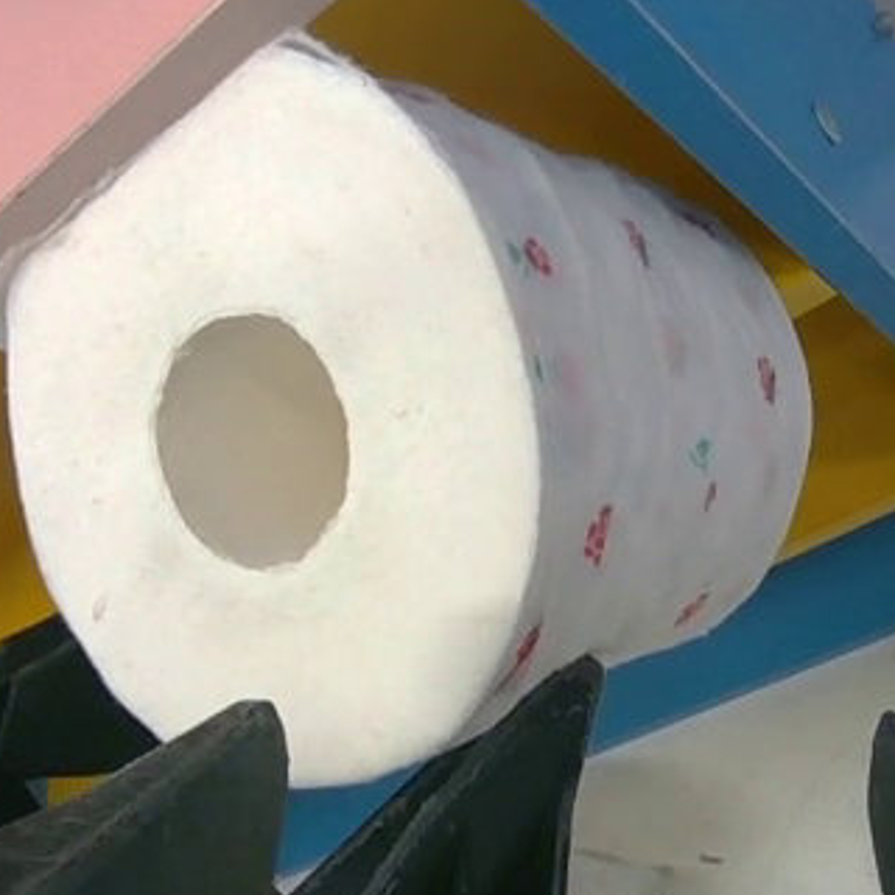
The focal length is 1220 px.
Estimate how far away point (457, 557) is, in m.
0.169
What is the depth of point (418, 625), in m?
0.173
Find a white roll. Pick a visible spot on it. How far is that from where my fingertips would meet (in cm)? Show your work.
Where the fingertips would meet: pixel (573, 726), depth ≈ 14.9 cm
White roll: pixel (412, 404), depth ≈ 16.8 cm
Forward = object depth − fingertip depth = 16.8 − 14.9 = 1.9 cm
Right of the fingertips ≈ -2.3 cm
Down from the fingertips ≈ -4.2 cm
Total distance = √(forward² + right² + down²) = √(1.9² + (-2.3)² + (-4.2)²) = 5.2 cm
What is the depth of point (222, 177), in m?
0.179
